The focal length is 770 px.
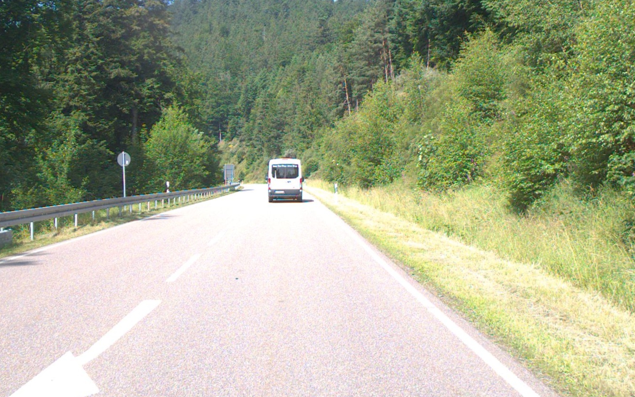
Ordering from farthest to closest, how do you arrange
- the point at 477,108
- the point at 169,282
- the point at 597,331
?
1. the point at 477,108
2. the point at 169,282
3. the point at 597,331

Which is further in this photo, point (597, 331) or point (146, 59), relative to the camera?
point (146, 59)

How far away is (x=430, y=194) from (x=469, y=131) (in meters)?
2.81

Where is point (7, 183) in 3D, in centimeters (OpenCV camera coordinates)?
(-936, -44, 2288)

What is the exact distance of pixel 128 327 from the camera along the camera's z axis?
7844 millimetres

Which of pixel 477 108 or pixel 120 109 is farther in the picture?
pixel 120 109

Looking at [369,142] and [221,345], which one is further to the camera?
[369,142]

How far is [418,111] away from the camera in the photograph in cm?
5089

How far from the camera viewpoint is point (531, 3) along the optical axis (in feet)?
86.5

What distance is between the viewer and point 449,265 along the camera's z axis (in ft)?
44.8

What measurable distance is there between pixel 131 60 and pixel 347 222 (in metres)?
54.3

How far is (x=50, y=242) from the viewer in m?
17.9

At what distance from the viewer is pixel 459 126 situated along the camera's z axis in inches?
1118

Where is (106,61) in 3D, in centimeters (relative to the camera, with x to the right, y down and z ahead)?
(-2042, -1258, 7334)

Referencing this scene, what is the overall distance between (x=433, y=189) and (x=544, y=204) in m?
11.7

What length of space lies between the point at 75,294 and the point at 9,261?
480 centimetres

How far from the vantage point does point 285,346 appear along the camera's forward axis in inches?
280

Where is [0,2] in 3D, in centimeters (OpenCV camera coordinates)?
(-1747, -1031, 4141)

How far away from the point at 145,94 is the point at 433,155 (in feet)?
171

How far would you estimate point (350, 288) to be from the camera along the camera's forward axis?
428 inches

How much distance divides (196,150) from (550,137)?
5809 centimetres

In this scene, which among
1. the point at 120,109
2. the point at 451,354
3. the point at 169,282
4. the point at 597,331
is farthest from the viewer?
the point at 120,109

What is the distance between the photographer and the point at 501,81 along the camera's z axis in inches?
1277
